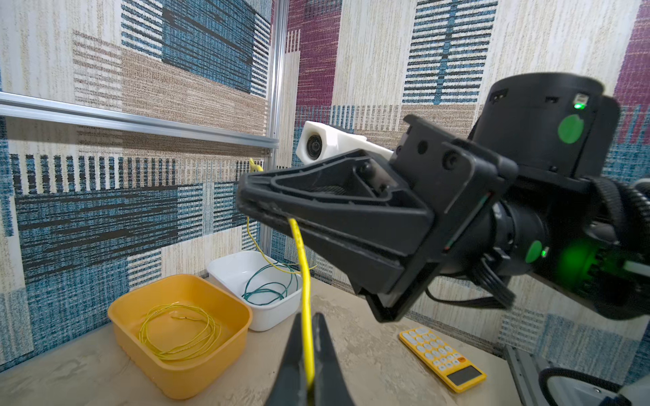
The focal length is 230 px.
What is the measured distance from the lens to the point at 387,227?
3.66 inches

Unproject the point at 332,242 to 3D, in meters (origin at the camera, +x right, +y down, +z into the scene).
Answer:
(0.009, 0.019, 0.099)

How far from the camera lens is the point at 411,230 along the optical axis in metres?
0.093

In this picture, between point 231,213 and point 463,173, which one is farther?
point 231,213

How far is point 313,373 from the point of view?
0.066 meters

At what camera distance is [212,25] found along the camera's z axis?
56.0 centimetres

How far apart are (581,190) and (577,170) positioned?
0.012 meters

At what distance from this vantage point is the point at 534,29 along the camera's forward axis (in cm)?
44.8

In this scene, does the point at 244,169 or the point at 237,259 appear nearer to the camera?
the point at 237,259

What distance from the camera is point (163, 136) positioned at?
523 millimetres

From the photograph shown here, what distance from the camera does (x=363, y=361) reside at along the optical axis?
1.440 feet

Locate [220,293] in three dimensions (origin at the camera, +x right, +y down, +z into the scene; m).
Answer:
(-0.195, 0.193, 0.484)

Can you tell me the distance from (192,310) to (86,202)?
28.7cm

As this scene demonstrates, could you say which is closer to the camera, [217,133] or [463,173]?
[463,173]

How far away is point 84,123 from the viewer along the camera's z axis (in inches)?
14.46

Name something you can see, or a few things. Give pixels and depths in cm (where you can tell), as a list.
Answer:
- yellow calculator [443, 358]: 45.0 cm
- white bin [271, 315]: 47.0 cm
- teal-green cable [267, 288]
- yellow bin [197, 373]: 32.9 cm

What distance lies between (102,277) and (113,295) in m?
0.049

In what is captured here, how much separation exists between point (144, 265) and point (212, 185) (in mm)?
245
